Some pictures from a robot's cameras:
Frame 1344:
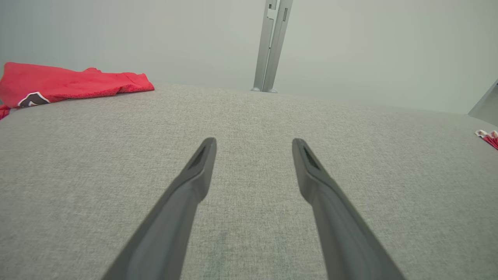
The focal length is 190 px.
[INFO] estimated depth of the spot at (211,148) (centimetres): 10
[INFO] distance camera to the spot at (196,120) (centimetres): 27
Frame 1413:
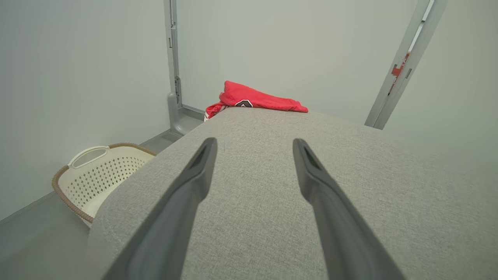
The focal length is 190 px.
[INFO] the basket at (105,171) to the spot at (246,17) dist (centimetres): 79
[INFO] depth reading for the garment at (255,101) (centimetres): 52
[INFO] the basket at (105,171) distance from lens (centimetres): 62
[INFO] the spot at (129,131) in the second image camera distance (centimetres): 68
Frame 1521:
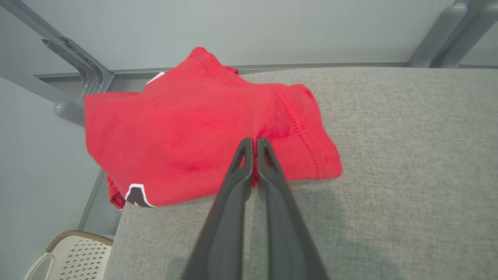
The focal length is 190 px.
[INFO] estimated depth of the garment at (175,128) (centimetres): 16
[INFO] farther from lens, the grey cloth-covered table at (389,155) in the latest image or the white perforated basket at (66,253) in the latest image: white perforated basket
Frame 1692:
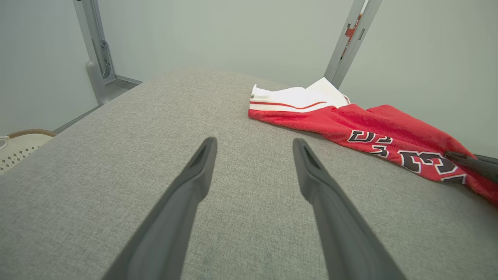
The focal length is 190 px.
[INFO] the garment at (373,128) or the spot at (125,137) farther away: garment at (373,128)
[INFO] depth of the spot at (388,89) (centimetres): 68
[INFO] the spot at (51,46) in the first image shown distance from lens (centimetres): 58
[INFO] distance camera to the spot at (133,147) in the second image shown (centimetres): 64
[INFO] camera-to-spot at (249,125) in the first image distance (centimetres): 27
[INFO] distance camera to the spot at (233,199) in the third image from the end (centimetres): 25
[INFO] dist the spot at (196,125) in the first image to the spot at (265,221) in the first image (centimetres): 15
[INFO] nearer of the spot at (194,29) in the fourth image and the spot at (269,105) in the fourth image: spot at (269,105) in the fourth image
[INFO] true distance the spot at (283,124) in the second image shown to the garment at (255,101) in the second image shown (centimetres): 13
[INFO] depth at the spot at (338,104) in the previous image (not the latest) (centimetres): 16
